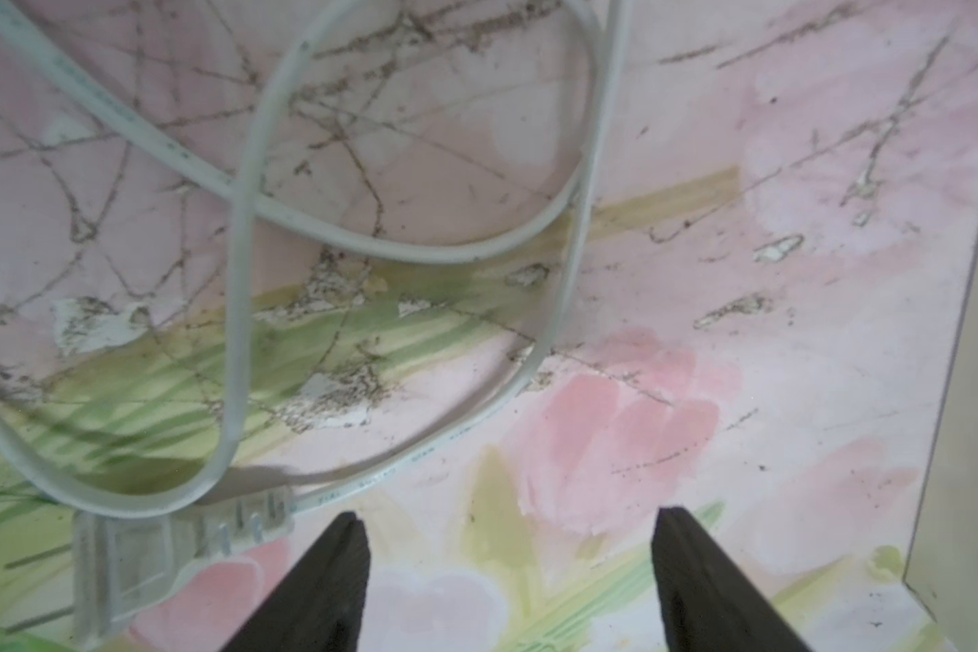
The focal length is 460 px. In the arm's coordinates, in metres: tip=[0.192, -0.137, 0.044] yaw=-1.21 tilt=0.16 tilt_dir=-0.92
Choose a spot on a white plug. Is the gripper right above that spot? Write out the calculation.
White plug: pixel (134, 557)
Where the gripper would land: (493, 418)
Offset right in the image ~ -0.087 m
Offset up in the image ~ -0.014 m
Image right, in the arm's axes = (cos(yaw), sin(yaw)) = (cos(-1.21), sin(-1.21)) = (0.353, -0.936)
Image up, in the arm's axes = (-sin(yaw), cos(yaw)) = (0.936, 0.353)
Move = offset right * image right + offset up * image up = -0.087 * (0.353, -0.936) + (-0.014) * (0.936, 0.353) = (-0.044, 0.076) m
Goal = tip + move = (0.192, -0.137) + (-0.044, 0.076) = (0.148, -0.061) m
Distance to move = sqrt((-0.044)**2 + 0.076**2) = 0.088 m
Lined up (within 0.02 m)? 0.088 >= 0.02, so no
